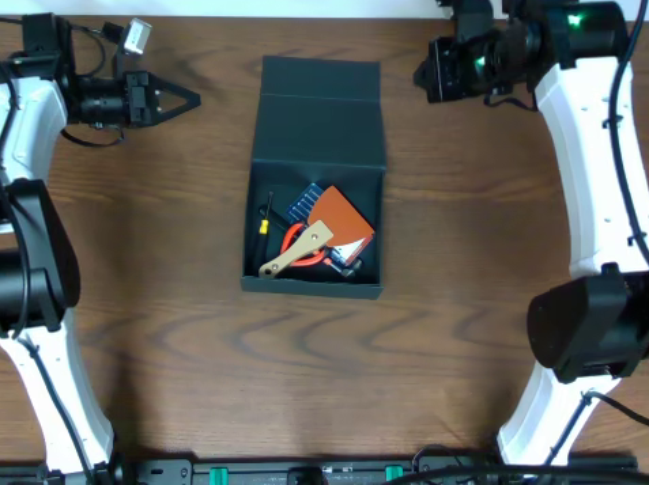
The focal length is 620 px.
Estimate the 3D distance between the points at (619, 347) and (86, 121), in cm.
63.7
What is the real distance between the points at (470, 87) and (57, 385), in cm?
52.9
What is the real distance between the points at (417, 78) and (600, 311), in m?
0.41
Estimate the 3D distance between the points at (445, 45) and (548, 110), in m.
0.17
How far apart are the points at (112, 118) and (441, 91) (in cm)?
40.6
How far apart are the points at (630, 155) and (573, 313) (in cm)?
13.3
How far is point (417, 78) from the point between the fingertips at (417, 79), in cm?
0.8
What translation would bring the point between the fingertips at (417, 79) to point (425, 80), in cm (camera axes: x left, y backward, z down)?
-0.7, 1.5, 0.6
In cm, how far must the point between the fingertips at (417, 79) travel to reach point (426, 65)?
3.5
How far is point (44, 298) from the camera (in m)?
0.55
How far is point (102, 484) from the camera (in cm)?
67.2
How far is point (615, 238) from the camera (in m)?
0.47
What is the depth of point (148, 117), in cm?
79.8
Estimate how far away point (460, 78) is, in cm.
67.4
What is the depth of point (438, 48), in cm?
66.4
